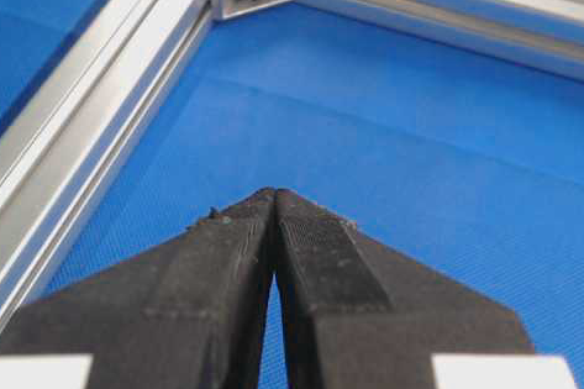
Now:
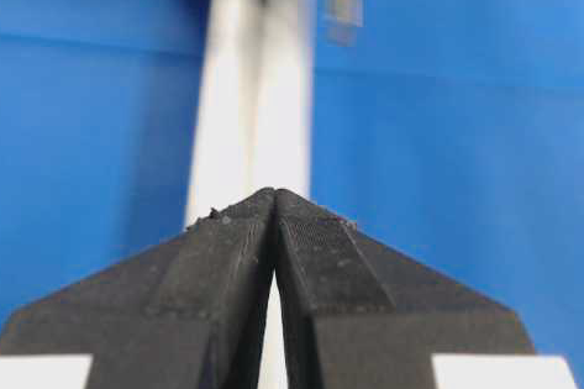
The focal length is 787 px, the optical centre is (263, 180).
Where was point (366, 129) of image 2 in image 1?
out of view
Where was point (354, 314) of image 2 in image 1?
on the gripper
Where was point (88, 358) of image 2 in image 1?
on the gripper
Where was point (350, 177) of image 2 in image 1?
out of view
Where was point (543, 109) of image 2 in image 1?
out of view
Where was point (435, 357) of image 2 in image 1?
on the gripper
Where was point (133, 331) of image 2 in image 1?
on the gripper
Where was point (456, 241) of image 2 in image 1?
out of view
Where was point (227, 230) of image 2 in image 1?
on the gripper
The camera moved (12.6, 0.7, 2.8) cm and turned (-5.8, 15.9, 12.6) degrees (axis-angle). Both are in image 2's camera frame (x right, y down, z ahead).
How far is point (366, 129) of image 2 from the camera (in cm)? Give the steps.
Match in image 1: out of view, so can't triangulate
Estimated depth: about 27.9 cm
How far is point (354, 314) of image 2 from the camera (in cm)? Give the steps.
Match in image 1: it moves with the camera, so can't triangulate
Estimated depth: about 7.5 cm
